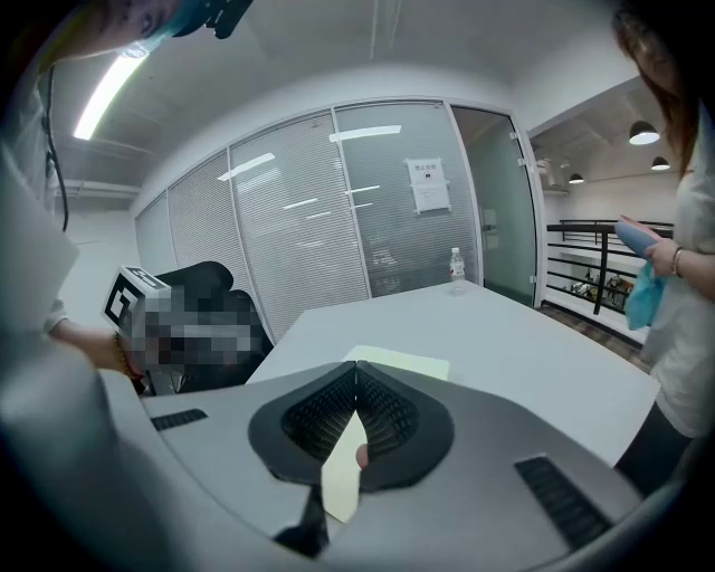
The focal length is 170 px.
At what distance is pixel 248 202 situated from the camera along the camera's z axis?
134.8 centimetres

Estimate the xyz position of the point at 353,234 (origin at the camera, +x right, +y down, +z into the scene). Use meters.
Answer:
(-0.048, -0.406, 1.404)

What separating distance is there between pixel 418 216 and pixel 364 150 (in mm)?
743

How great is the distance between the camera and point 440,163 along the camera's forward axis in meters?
1.250

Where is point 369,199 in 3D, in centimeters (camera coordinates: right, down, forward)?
(8.4, -69.6, 134.5)

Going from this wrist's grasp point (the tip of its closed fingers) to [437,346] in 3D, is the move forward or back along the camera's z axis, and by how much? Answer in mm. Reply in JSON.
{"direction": "forward", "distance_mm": 345}

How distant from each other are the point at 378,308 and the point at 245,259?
1388 millimetres

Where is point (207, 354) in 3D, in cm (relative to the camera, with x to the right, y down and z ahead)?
(-52.5, 25.2, 44.2)

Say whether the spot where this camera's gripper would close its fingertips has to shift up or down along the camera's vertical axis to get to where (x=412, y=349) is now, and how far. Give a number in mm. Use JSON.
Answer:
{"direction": "down", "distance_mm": 147}

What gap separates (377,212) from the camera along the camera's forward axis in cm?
136.9

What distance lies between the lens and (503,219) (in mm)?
1459

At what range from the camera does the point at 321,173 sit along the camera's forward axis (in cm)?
129.6

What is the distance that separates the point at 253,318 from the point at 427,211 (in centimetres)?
148.6

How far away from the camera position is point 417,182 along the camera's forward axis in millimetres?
1299

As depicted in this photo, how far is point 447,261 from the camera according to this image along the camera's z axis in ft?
4.777

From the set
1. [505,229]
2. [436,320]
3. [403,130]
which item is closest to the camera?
[436,320]

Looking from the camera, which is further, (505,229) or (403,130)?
(505,229)

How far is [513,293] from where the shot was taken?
1.665 metres

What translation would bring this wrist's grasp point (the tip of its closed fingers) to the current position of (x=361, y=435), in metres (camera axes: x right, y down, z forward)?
(0.010, 0.180, 0.099)

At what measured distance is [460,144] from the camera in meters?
1.188

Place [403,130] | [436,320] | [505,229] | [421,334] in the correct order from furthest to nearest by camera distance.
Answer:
[505,229] → [403,130] → [436,320] → [421,334]

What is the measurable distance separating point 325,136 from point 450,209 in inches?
50.80

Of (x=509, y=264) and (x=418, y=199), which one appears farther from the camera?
(x=509, y=264)

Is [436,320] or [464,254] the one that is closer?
[436,320]

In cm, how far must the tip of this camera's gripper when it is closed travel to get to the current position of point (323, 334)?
60.8

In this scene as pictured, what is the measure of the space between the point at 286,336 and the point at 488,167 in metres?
2.304

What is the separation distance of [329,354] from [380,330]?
0.210m
